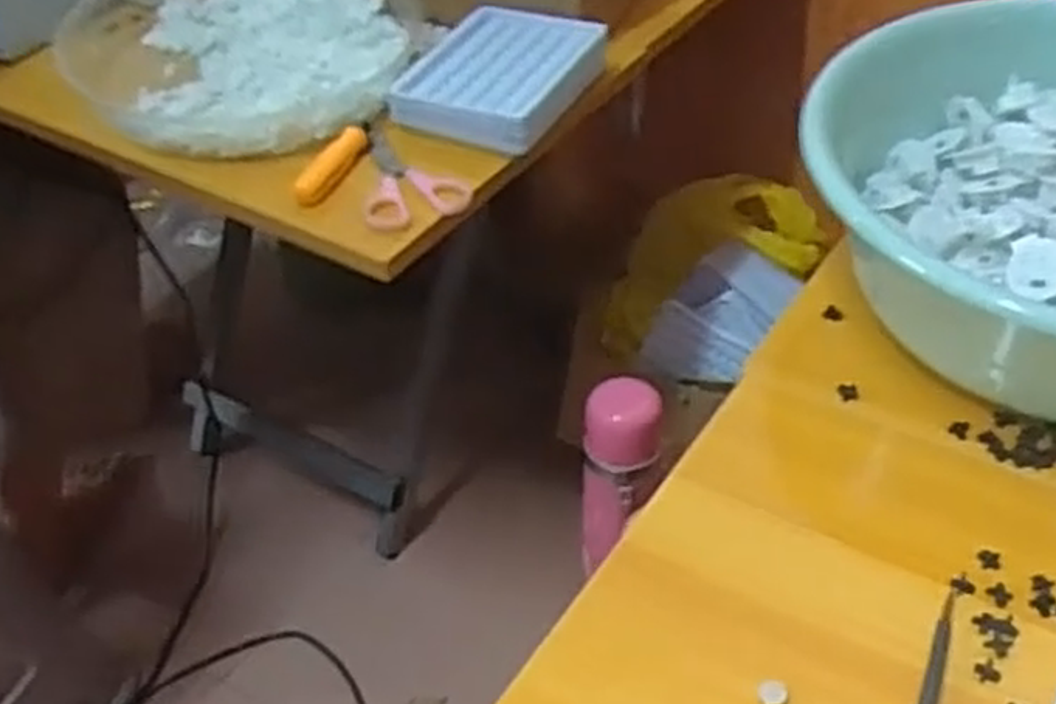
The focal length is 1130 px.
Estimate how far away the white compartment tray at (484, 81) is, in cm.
74.4
